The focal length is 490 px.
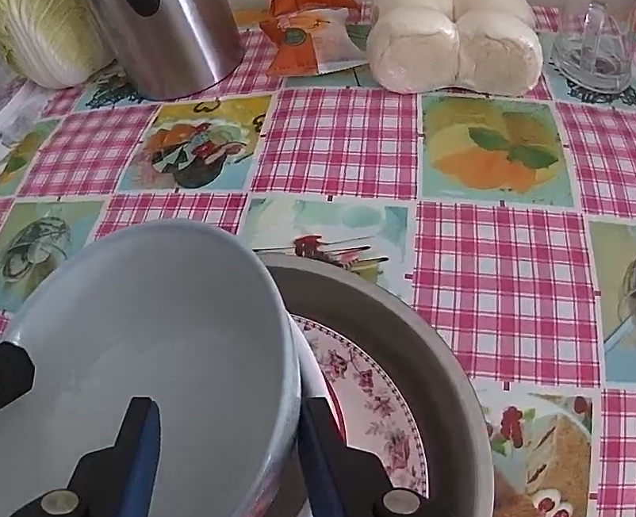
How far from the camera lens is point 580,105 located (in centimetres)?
37.3

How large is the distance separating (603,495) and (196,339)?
23.5 centimetres

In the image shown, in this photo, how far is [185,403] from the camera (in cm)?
13.8

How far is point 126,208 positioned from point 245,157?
0.107m

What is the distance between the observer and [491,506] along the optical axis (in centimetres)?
17.2

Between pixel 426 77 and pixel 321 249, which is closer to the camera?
pixel 321 249

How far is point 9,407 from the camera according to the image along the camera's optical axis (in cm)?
13.2

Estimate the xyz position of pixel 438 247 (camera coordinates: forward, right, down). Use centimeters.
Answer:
(31.4, 8.0, -0.8)

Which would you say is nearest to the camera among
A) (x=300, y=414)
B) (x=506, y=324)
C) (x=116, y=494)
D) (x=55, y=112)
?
(x=116, y=494)

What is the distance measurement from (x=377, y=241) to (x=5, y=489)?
0.263 meters

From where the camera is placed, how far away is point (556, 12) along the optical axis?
0.459 m

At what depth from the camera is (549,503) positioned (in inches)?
8.56

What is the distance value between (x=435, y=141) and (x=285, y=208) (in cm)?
12.8

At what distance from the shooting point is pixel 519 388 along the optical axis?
0.256 meters

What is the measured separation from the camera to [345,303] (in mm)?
239

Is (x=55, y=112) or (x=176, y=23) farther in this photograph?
(x=55, y=112)

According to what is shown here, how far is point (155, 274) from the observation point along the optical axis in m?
0.150

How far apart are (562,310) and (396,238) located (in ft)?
0.396

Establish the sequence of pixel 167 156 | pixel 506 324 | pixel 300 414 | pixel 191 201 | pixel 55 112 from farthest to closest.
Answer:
pixel 55 112
pixel 167 156
pixel 191 201
pixel 506 324
pixel 300 414

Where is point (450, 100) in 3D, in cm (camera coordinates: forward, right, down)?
(38.8, 11.5, -13.3)

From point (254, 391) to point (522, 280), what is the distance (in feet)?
0.726

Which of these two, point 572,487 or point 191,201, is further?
point 191,201

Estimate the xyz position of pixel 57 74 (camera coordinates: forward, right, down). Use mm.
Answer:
(464, -283, -214)
